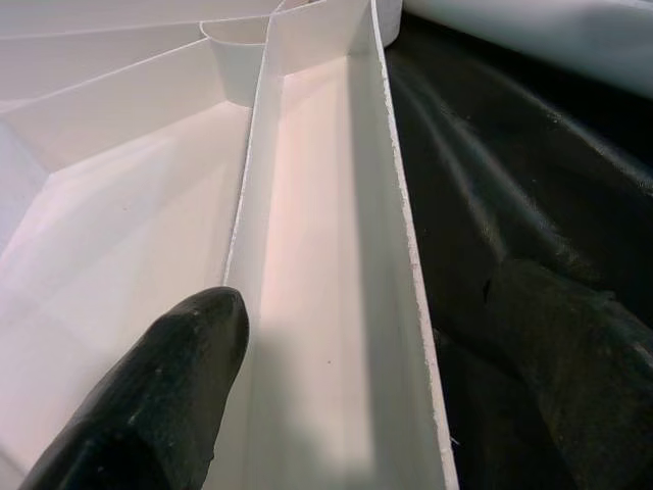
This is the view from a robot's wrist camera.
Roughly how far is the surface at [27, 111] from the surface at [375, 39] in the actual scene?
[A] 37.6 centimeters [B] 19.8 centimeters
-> B
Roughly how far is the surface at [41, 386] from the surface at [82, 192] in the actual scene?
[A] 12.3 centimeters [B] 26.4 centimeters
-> A
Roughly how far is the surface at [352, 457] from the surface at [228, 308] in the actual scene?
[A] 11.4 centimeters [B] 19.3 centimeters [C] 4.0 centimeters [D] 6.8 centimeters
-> D
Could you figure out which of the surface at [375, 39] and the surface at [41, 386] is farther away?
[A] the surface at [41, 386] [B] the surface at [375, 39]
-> B
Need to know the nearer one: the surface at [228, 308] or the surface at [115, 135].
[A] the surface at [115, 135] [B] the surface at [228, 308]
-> B
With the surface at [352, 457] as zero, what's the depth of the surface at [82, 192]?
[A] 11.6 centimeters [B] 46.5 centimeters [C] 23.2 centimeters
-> A
